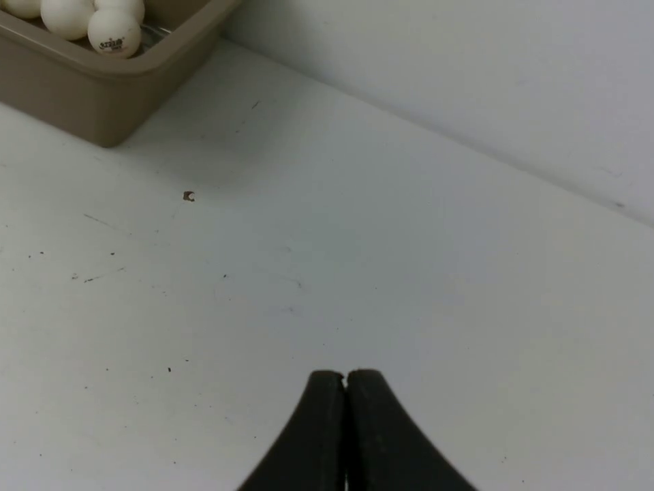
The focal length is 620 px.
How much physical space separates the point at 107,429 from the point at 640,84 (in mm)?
465

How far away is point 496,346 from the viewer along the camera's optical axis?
42.6 centimetres

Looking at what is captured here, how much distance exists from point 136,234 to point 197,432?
14.1 cm

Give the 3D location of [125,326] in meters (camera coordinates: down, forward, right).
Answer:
(0.047, 0.355, -0.116)

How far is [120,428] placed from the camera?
0.316m

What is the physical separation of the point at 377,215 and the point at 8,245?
0.254m

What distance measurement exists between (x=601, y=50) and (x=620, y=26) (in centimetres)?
2.2

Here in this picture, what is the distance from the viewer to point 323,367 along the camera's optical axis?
375mm

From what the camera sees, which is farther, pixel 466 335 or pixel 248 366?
pixel 466 335

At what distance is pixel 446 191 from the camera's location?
524mm

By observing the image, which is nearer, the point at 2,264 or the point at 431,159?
the point at 2,264

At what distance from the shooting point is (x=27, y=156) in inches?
16.44

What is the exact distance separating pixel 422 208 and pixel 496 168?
0.365 ft

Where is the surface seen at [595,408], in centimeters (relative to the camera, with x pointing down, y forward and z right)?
(10.9, 41.6, 18.0)

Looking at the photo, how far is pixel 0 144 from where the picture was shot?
1.369 ft

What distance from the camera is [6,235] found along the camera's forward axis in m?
0.372

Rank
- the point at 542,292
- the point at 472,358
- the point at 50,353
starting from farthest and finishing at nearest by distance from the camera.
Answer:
1. the point at 542,292
2. the point at 472,358
3. the point at 50,353

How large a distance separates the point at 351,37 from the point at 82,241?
299mm

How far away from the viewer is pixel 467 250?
483 mm

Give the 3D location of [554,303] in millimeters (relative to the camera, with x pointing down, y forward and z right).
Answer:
(44, 472, 174)

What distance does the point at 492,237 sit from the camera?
0.501m

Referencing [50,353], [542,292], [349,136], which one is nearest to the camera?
[50,353]

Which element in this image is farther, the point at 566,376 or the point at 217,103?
the point at 217,103
